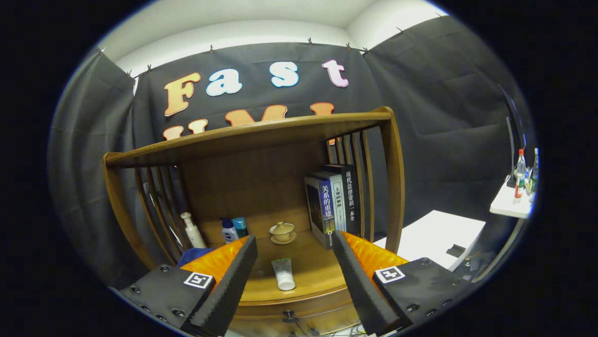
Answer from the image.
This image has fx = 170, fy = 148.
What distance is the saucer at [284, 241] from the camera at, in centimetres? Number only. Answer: 51.7
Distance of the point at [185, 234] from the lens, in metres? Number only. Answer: 0.412
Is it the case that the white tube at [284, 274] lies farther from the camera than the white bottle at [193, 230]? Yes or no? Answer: No
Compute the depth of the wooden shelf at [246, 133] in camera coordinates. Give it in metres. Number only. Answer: 0.226
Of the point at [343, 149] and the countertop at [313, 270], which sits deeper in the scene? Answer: point at [343, 149]
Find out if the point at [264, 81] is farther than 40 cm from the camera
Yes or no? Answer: Yes
